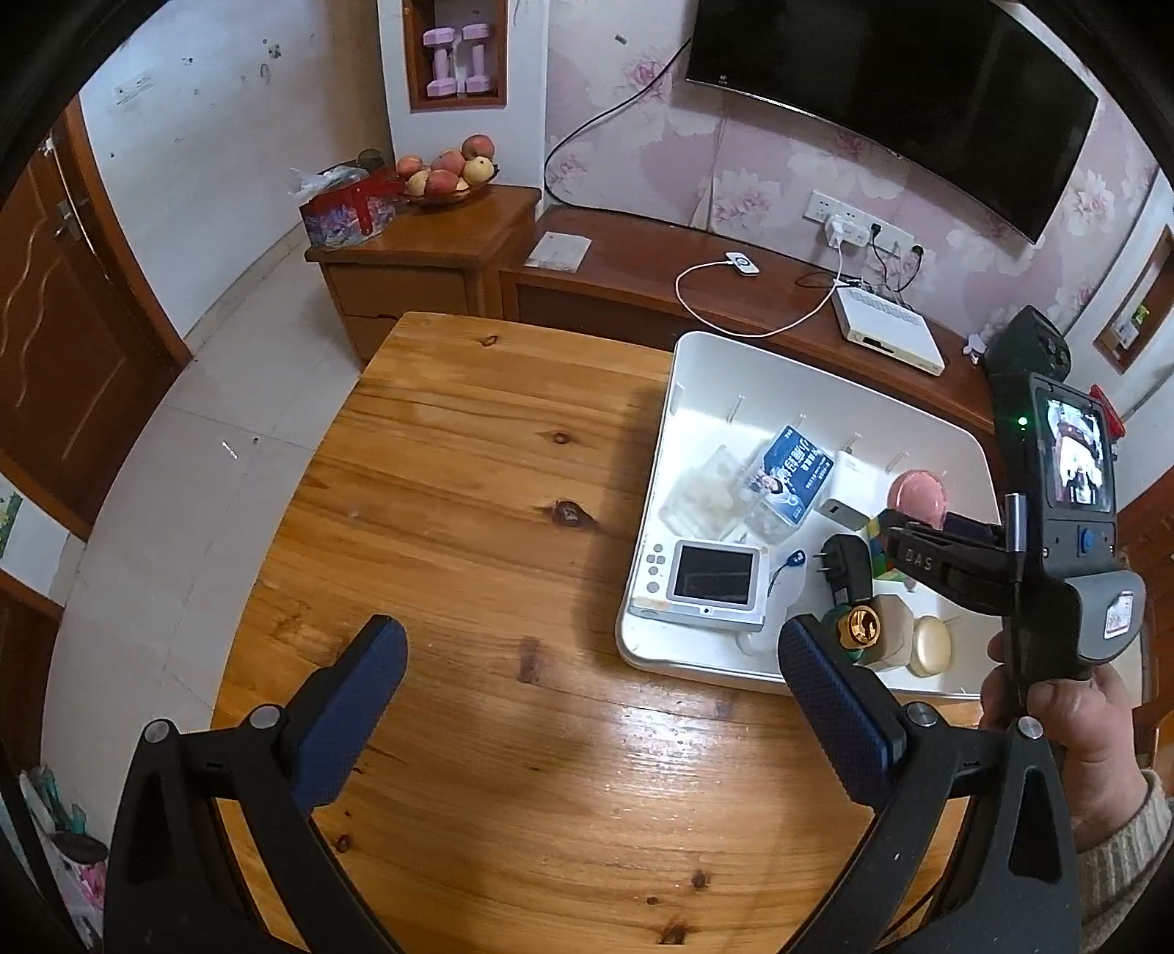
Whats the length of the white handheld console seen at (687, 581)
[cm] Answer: ~8.6 centimeters
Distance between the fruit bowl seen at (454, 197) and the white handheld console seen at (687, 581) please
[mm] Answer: ~993 millimeters
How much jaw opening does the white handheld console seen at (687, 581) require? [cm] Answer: ~5.5 centimeters
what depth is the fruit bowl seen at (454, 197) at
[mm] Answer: ~840 millimeters
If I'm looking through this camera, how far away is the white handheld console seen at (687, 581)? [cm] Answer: ~27.8 centimeters
